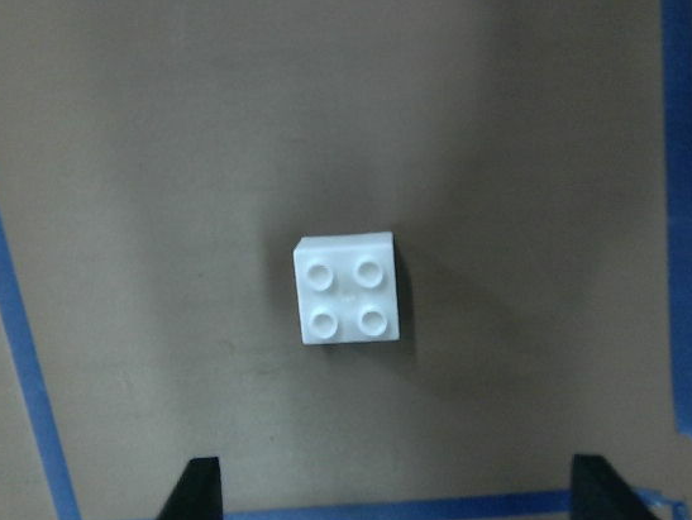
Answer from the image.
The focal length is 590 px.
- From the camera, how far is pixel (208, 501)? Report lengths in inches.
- In camera coordinates, pixel (208, 501) has a depth of 5.2 in.
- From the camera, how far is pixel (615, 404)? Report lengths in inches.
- In camera coordinates, pixel (615, 404) has a depth of 8.5 in.
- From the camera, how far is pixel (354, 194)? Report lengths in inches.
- In camera coordinates, pixel (354, 194) has a depth of 8.1 in.
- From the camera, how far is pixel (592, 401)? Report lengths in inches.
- In camera coordinates, pixel (592, 401) has a depth of 8.5 in.
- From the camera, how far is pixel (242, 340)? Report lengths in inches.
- In camera coordinates, pixel (242, 340) has a depth of 8.8 in.
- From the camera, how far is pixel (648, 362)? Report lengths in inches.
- In camera coordinates, pixel (648, 362) has a depth of 8.3 in.
